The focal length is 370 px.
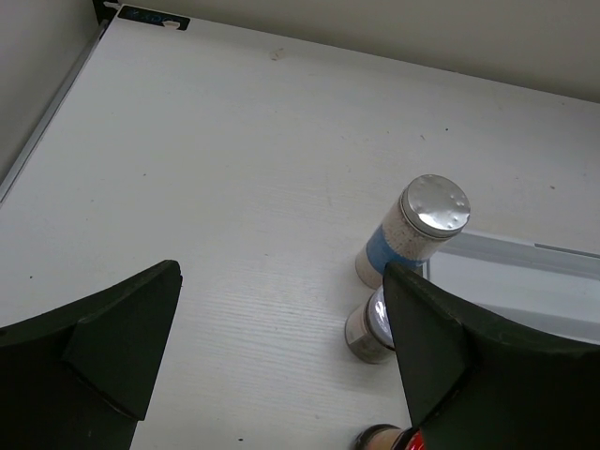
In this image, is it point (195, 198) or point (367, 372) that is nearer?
point (367, 372)

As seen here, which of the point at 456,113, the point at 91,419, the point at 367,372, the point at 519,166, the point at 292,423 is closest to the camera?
the point at 91,419

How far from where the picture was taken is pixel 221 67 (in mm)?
565

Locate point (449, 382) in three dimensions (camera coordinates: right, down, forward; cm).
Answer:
(3.7, 3.6, 8.5)

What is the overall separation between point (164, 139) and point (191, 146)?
0.122 feet

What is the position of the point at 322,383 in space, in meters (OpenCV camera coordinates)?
(0.030, 0.157, 0.370)

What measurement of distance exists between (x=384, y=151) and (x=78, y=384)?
0.503 meters

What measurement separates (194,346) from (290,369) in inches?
3.92

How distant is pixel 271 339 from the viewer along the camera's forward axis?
38.4cm

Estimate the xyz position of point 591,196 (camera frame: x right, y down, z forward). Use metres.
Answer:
(0.444, -0.048, 0.542)

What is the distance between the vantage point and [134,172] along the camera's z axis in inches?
17.93

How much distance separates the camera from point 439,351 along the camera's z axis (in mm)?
92

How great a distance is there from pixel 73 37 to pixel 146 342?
2.062 ft

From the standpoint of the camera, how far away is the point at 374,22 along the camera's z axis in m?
0.593

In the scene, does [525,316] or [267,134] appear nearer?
[525,316]

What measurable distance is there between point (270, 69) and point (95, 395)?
56.7 cm

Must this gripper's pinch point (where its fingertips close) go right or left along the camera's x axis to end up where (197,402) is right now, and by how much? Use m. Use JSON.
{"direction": "left", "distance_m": 0.085}

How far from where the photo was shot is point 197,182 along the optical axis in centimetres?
46.1

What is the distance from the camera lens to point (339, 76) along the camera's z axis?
1.936 ft

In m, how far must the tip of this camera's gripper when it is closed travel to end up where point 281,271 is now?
0.273

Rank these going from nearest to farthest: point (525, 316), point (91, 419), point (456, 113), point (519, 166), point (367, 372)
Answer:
point (91, 419) → point (367, 372) → point (525, 316) → point (519, 166) → point (456, 113)

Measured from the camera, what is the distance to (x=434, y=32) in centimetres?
59.4

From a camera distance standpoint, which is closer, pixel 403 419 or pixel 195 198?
pixel 403 419

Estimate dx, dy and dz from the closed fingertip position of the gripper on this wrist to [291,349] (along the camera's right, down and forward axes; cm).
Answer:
(0.3, 10.9, 23.3)

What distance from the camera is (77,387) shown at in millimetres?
81

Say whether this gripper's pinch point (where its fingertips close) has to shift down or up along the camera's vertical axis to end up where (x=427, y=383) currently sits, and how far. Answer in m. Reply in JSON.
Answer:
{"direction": "down", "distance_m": 0.026}

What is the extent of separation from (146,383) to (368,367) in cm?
30.9
